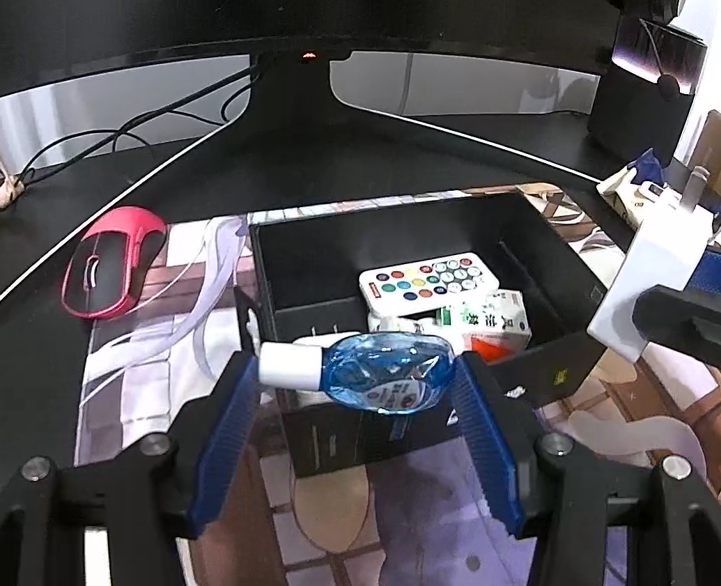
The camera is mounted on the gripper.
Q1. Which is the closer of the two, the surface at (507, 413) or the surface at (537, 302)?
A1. The surface at (507, 413) is closer to the camera.

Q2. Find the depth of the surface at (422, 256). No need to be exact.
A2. About 28 cm.

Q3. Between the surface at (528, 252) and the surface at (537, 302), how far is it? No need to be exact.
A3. ~3 cm

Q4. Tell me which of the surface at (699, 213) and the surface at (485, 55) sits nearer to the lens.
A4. The surface at (699, 213), it seems.

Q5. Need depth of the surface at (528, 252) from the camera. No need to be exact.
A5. I'd say 27 cm.

